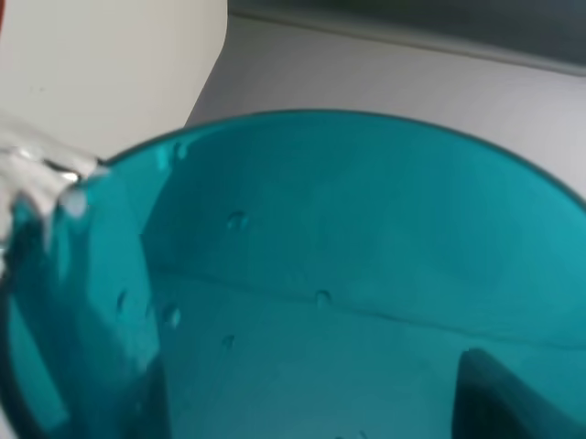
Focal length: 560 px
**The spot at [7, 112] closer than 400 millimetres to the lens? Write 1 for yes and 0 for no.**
1

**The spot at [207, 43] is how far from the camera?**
507 millimetres

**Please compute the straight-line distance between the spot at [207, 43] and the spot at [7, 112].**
277 millimetres

